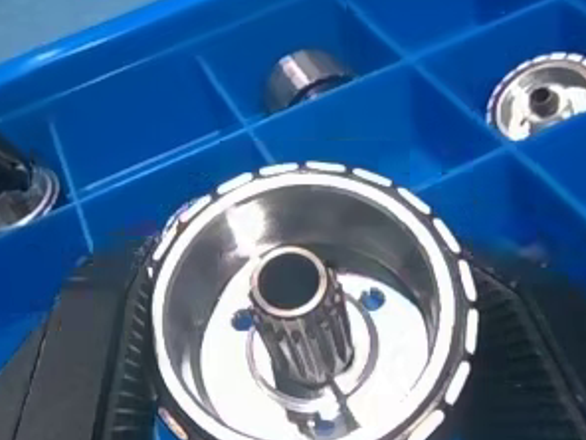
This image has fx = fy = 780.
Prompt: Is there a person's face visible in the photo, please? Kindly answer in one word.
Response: No

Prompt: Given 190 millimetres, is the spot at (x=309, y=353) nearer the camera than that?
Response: Yep

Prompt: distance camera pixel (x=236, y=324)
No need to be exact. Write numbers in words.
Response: Ninety-seven millimetres

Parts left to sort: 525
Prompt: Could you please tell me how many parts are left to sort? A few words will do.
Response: 525 parts

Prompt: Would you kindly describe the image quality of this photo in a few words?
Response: Somewhat soft, with bright reflections.

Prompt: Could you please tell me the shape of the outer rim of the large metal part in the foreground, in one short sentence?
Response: The outer rim is round.

